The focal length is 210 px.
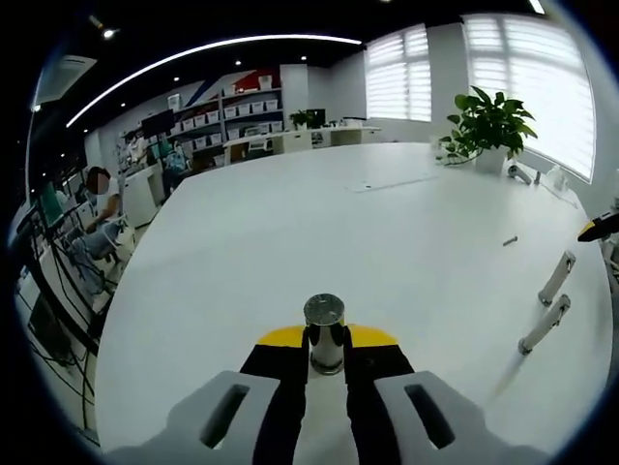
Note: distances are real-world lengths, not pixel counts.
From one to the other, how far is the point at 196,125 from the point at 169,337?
5.13m

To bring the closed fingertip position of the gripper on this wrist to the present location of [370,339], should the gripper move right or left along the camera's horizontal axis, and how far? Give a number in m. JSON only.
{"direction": "right", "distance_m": 0.019}

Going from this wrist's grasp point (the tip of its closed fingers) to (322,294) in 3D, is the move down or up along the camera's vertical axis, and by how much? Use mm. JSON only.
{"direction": "up", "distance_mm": 27}

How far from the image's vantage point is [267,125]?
4.26m

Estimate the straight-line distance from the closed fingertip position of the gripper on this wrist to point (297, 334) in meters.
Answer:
0.03

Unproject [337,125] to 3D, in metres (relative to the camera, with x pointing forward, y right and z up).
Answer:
(3.302, 0.272, 2.002)

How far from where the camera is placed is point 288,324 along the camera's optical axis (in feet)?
0.51

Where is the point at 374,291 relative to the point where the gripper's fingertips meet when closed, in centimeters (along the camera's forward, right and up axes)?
(6.5, 4.5, 0.8)

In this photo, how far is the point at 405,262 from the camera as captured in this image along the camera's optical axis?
212 millimetres

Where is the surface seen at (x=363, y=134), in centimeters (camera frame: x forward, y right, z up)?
(285.5, 64.0, 158.9)

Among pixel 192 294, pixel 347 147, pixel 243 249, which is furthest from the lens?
pixel 347 147

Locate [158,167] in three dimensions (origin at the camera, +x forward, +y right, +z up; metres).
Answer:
(2.507, -2.792, 1.185)

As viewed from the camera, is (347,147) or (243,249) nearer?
(243,249)

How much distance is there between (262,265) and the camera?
0.724 ft

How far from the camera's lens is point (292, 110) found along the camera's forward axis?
4308mm

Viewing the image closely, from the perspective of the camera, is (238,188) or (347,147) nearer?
(238,188)

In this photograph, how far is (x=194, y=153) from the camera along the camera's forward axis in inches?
151.24

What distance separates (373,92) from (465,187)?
3906 mm

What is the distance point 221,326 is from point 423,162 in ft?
2.46

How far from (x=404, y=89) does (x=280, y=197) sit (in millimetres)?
3481

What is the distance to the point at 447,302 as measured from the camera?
0.515 feet

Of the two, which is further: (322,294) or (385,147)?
(385,147)

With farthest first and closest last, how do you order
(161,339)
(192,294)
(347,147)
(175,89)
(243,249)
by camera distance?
(175,89) → (347,147) → (243,249) → (192,294) → (161,339)

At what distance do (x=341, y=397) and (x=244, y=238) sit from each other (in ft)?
0.76

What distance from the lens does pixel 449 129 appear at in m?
2.08

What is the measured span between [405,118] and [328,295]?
11.784 feet

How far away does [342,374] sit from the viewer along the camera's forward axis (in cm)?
11.7
